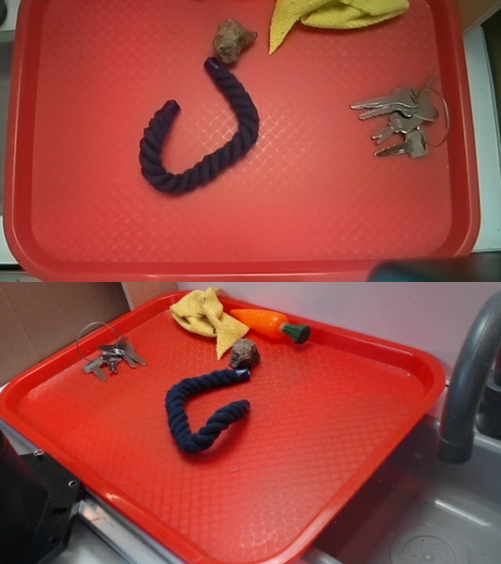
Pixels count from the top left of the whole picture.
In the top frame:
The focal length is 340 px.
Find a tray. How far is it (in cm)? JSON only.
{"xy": [237, 240], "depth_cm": 29.6}
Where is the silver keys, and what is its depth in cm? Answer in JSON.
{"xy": [401, 122], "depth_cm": 30.3}
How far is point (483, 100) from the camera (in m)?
0.314
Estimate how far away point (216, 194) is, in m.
0.298
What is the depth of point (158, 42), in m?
0.307
